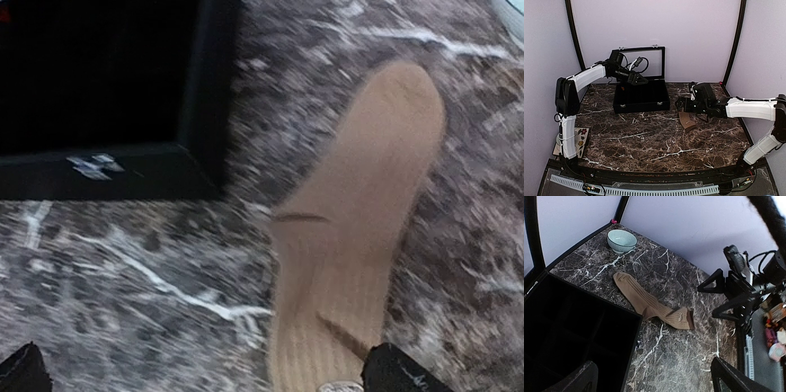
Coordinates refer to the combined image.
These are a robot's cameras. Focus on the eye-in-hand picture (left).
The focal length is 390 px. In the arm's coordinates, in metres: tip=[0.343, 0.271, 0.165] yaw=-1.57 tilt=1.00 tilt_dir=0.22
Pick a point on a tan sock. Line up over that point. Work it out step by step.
Tan sock: at (363, 232)
Where the gripper would land: (282, 372)
Offset right in the image ≈ 0.058 m
Offset up in the image ≈ 0.083 m
Image right, in the arm's axes = (cos(yaw), sin(yaw)) = (cos(-1.57), sin(-1.57)) = (0.001, -1.000)
Image up, in the arm's axes = (-sin(yaw), cos(yaw)) = (1.000, 0.001)
Move = offset right · image right + offset up · image up = 0.058 · (0.001, -1.000) + 0.083 · (1.000, 0.001) = (0.083, -0.058) m
Target = tip + move = (0.343, 0.271) + (0.083, -0.058) = (0.426, 0.213) m
Distance to move = √(0.083² + (-0.058)²) = 0.101 m
Lined up before moving (within 0.02 m)? 0.101 ≥ 0.02, so no
